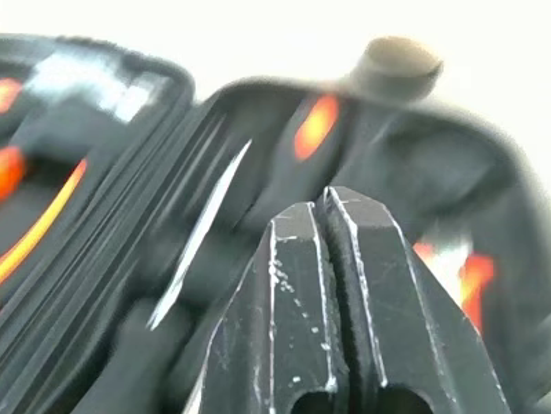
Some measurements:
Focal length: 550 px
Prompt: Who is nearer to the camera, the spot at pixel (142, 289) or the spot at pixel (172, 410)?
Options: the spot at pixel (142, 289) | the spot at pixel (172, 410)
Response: the spot at pixel (172, 410)

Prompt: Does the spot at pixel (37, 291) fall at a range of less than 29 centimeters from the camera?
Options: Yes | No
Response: Yes

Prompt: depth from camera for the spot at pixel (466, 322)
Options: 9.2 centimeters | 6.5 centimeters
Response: 6.5 centimeters

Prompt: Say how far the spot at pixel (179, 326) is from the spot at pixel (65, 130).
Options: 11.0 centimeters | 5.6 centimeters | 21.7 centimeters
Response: 11.0 centimeters

